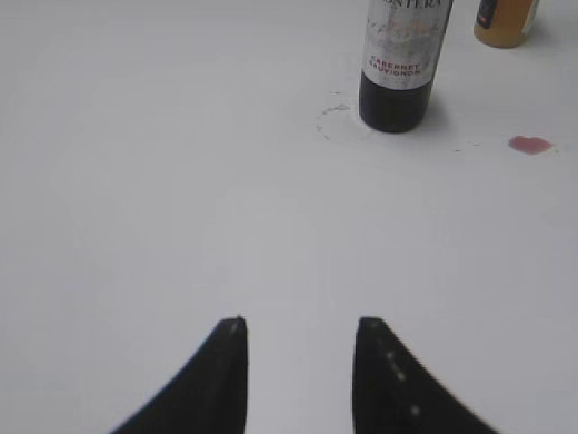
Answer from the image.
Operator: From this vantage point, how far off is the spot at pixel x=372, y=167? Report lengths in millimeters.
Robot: 434 millimeters
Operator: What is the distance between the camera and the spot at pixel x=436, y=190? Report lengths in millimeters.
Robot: 417 millimeters
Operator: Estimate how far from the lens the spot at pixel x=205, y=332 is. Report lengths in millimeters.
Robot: 347 millimeters
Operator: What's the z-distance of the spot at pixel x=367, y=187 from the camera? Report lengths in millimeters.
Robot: 421 millimeters
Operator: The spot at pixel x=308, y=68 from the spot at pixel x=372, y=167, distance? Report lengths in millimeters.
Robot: 138 millimeters
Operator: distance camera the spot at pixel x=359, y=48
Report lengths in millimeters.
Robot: 533 millimeters
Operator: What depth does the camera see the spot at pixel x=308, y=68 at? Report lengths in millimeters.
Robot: 515 millimeters
